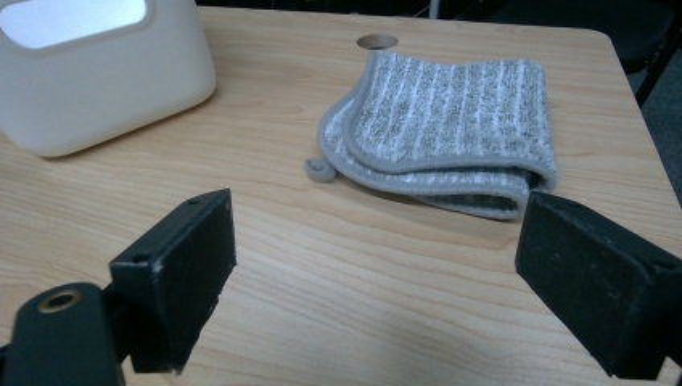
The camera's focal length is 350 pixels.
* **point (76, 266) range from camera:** 20.7 centimetres
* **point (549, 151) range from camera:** 21.2 centimetres
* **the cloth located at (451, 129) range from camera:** 24.2 centimetres
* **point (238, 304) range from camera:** 18.5 centimetres
